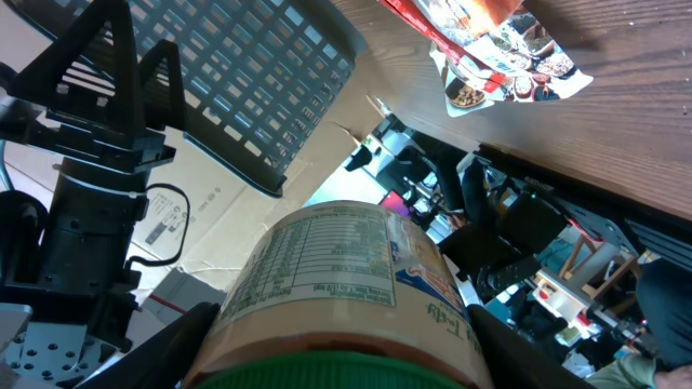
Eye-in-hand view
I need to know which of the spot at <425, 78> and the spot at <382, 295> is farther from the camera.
The spot at <425, 78>.
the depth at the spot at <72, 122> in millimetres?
Approx. 234mm.
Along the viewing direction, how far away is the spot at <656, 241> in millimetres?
Approx. 295mm.
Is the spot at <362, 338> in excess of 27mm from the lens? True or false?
True.
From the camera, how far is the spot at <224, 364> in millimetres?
Approx. 66mm.
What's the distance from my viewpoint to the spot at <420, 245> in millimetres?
Approx. 95mm.
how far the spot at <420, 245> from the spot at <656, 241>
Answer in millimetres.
Approx. 319mm.
